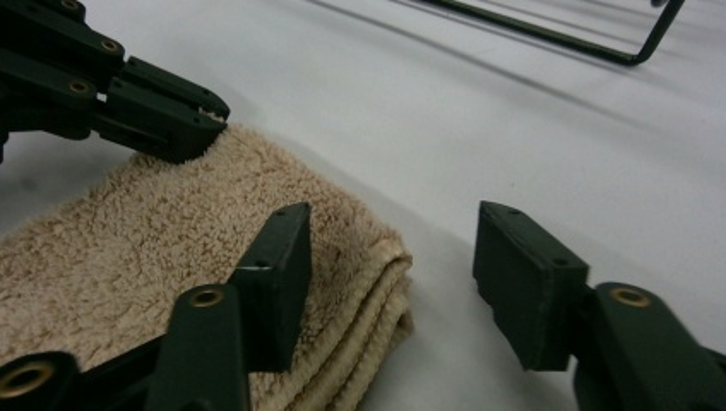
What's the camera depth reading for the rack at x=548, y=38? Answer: approximately 0.158 m
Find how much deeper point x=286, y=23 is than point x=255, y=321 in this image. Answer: approximately 0.137 m
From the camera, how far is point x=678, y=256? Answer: approximately 0.107 m
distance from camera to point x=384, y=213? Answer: approximately 0.132 m
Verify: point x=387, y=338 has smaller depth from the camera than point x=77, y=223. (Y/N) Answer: Y
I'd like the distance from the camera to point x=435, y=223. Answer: approximately 0.127 m
